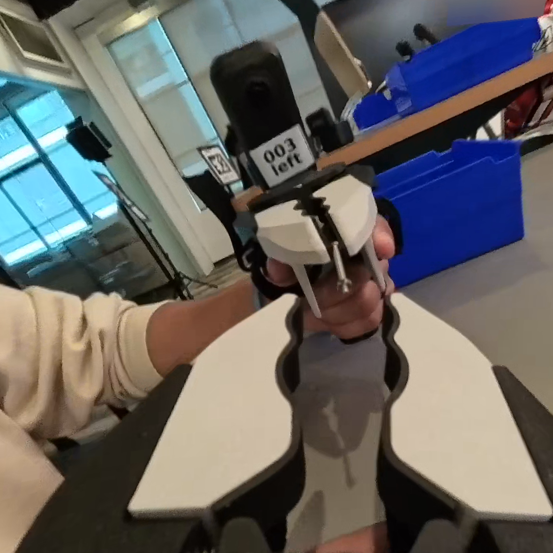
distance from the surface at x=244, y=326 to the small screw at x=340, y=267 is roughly 57 mm
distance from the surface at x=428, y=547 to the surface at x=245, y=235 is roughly 190 mm
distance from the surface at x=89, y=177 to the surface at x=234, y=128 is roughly 5344 mm
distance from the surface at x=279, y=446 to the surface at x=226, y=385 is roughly 22 mm
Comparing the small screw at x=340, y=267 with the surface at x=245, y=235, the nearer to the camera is the small screw at x=340, y=267.
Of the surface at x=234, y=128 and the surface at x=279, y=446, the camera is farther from the surface at x=234, y=128.
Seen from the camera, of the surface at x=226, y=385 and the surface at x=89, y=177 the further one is the surface at x=89, y=177.
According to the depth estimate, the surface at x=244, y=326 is 110 mm from the camera.
